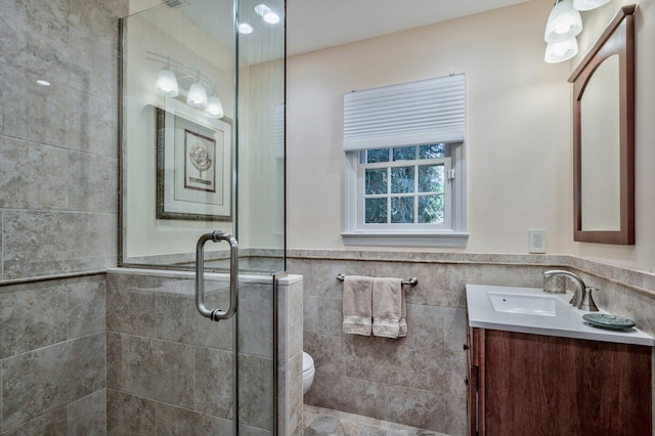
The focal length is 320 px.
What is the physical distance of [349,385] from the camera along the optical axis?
2.19 metres

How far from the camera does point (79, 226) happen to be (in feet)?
4.87

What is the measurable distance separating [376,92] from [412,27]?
0.47 m

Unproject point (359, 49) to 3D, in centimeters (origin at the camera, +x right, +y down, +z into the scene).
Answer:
(23, -121, 230)

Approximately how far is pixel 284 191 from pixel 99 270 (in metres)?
0.98

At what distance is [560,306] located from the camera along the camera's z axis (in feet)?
4.94

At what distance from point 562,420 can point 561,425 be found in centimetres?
2

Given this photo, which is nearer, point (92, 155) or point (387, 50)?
point (92, 155)

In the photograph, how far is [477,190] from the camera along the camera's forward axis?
1.99 metres

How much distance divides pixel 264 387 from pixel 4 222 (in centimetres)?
119

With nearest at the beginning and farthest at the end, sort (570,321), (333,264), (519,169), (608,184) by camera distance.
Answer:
(570,321) < (608,184) < (519,169) < (333,264)

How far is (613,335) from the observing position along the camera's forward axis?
1031 mm

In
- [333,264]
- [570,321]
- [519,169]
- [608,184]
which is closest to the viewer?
[570,321]

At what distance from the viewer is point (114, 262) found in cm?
163

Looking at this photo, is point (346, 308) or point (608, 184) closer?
point (608, 184)

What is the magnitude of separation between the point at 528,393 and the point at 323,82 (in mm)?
2197

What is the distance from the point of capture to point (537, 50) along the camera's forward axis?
6.16 feet

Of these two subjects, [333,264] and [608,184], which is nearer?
[608,184]

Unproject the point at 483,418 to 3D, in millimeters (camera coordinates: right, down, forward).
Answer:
(545, 698, 1119)

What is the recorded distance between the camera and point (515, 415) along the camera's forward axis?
109 cm

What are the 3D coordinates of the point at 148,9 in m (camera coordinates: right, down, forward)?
(-0.92, -1.07, 1.65)

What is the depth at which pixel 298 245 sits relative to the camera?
95.6 inches

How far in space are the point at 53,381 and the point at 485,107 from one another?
262cm
